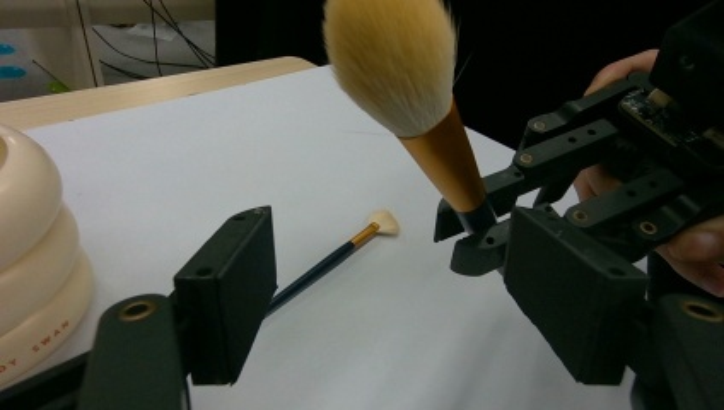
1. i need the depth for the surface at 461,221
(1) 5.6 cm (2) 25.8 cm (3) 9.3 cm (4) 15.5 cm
(4)
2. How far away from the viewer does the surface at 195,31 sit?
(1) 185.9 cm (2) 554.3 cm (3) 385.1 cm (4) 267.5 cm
(1)
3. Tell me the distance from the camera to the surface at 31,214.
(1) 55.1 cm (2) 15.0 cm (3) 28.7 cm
(2)
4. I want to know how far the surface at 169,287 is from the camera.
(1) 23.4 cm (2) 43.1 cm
(1)
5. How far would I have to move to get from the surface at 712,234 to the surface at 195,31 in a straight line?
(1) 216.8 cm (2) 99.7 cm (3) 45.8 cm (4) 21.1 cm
(1)
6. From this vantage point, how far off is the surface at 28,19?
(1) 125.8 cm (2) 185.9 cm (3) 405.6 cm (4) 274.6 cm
(1)
